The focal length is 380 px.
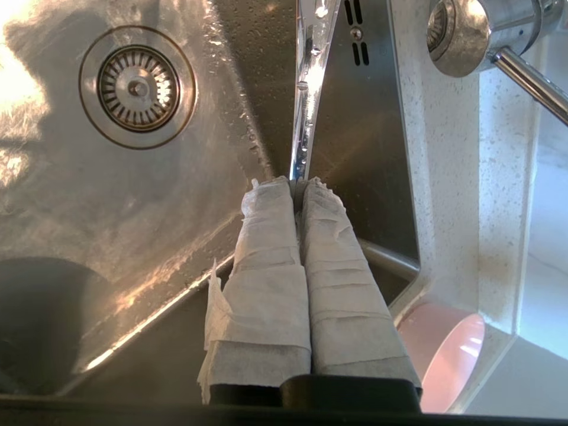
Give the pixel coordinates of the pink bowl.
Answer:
[442, 349]

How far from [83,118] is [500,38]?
1.092 ft

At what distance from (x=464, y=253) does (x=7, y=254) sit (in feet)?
1.593

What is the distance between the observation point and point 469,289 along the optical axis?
503mm

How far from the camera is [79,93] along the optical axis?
1.108 feet

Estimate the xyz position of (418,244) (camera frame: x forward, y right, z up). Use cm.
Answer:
(40.4, 13.8, -3.2)

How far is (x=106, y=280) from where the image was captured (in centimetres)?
39.4

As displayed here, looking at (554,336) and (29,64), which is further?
(554,336)

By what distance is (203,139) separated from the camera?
16.92 inches

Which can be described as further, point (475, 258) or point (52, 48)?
point (475, 258)

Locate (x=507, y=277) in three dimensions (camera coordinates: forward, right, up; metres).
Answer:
(0.490, 0.277, -0.081)

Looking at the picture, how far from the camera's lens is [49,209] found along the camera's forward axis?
0.342 meters

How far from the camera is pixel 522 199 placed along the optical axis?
42.2cm

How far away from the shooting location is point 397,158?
36.9cm

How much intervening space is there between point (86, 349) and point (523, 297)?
522mm

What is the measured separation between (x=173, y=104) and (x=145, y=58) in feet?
0.172

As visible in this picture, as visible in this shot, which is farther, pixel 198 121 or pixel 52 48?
pixel 198 121

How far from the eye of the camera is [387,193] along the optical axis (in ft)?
1.297
